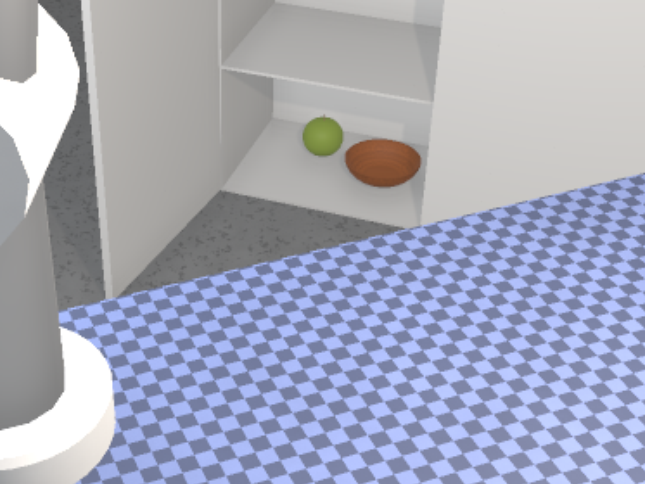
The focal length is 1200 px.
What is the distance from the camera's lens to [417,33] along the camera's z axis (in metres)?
2.133

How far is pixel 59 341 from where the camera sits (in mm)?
613

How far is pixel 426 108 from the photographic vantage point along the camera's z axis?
2254 mm

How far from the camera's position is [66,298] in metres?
1.885

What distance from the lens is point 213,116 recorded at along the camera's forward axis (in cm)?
204.4
